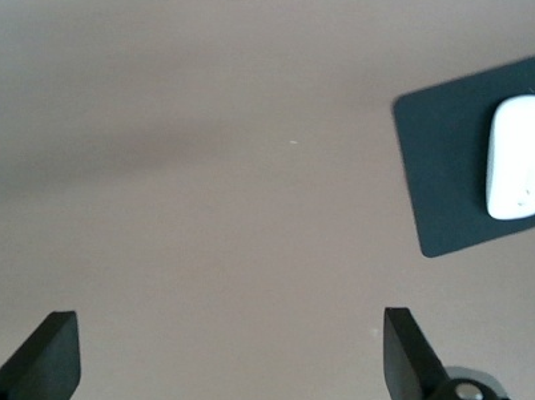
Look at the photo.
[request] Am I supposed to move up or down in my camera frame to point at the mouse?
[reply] I'd say up.
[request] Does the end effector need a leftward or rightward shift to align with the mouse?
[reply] Hmm, right.
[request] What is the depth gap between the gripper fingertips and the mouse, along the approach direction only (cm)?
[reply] Approximately 26.3cm.
